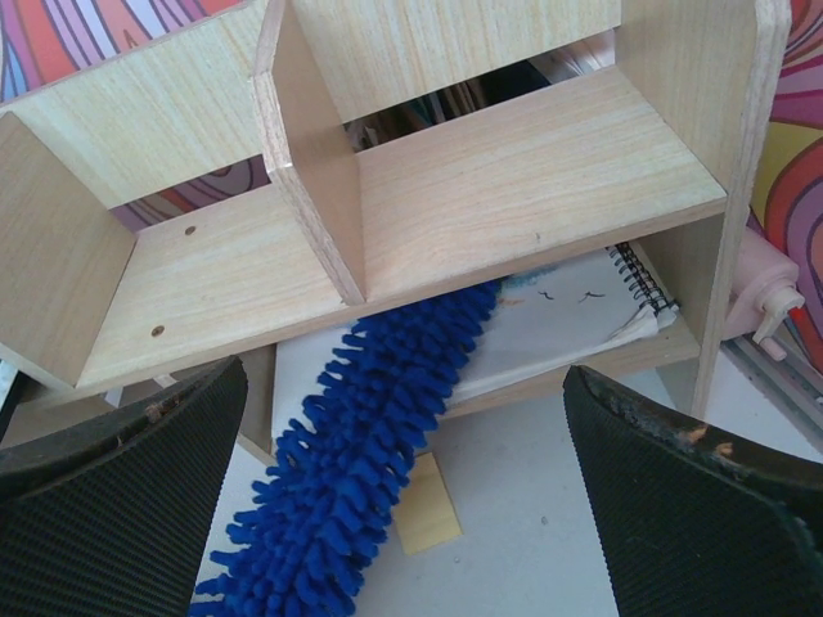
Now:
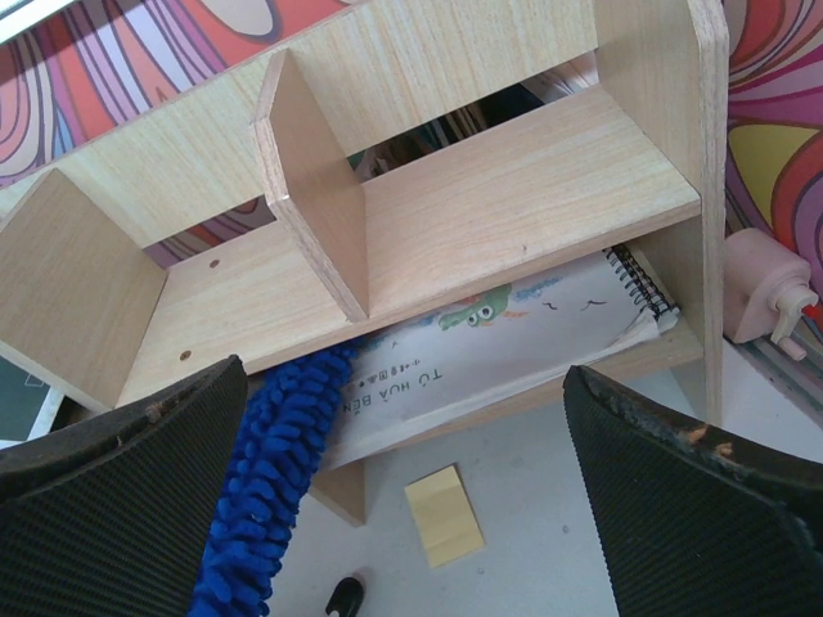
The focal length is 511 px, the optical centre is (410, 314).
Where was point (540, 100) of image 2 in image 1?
[546, 79]
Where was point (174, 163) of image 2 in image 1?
[149, 117]
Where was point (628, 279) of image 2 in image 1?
[627, 272]
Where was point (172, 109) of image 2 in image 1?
[151, 55]
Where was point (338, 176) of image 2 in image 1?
[336, 144]
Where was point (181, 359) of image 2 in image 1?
[153, 335]
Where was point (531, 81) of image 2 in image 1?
[542, 57]
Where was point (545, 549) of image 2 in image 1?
[524, 540]
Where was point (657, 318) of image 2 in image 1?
[657, 314]
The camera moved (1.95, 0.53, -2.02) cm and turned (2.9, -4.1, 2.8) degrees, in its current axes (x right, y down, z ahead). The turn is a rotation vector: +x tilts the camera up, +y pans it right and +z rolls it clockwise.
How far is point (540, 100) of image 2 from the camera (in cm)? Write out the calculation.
In image 1: (546, 79)
Lens distortion: small
With the camera's turn undone = (546, 79) rotated by (-2.9, 4.1, -2.8) degrees = (571, 98)
Disparity in x = 571 − 540 = 31 px
Pixels from centre = 571 − 410 = 161 px
Depth = (focal length × move right − pixels from centre × move ahead) ÷ disparity = (511 × 1.95 − 161 × (-2.02)) ÷ 31 = (996.45 − (-325.22)) ÷ 31 = 1321.67 ÷ 31 = 42.6 cm
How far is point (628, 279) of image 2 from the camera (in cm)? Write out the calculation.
In image 1: (627, 272)
Lens distortion: small
With the camera's turn undone = (627, 272) rotated by (-2.9, 4.1, -2.8) degrees = (669, 285)
Disparity in x = 669 − 628 = 41 px
Pixels from centre = 669 − 410 = 259 px
Depth = (focal length × move right − pixels from centre × move ahead) ÷ disparity = (511 × 1.95 − 259 × (-2.02)) ÷ 41 = (996.45 − (-523.18)) ÷ 41 = 1519.63 ÷ 41 = 37.1 cm
